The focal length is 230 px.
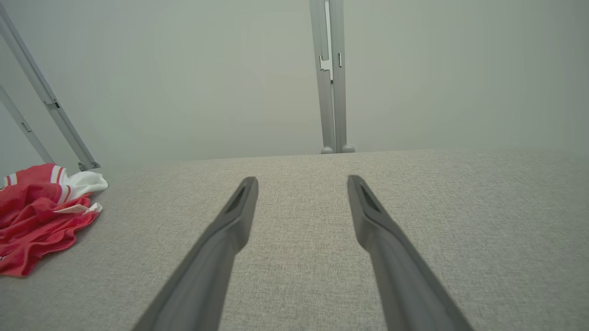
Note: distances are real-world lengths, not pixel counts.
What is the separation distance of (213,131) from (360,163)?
55.6 centimetres

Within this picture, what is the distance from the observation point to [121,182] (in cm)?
42.3

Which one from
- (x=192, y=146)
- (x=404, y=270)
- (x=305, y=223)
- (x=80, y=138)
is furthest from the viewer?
(x=80, y=138)

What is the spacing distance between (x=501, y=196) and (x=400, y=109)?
1.388 ft

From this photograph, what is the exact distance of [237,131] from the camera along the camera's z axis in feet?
2.455

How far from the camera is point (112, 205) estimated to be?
0.346 meters

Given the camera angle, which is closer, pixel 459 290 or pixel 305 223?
pixel 459 290

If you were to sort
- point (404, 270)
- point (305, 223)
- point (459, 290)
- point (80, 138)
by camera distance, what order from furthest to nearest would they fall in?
point (80, 138) > point (305, 223) > point (459, 290) > point (404, 270)

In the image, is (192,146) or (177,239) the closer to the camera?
(177,239)

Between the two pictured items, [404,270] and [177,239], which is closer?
[404,270]

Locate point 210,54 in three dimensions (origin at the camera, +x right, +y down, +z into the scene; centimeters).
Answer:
(-23.8, -31.3, 63.8)

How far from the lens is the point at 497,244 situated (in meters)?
0.202

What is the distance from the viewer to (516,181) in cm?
27.5

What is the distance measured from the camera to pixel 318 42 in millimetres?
580

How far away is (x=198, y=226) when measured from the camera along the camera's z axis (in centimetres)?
27.2

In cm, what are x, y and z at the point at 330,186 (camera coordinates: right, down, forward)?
(4.9, 3.1, 31.0)

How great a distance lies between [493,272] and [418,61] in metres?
0.537

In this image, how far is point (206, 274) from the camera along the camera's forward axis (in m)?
0.064

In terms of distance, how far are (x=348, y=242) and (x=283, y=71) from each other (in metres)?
0.532

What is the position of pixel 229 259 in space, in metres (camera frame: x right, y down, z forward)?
(-0.022, 0.032, 0.075)

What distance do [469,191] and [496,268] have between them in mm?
110

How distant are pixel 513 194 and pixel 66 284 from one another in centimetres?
50.6

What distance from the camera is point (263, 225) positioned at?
261mm
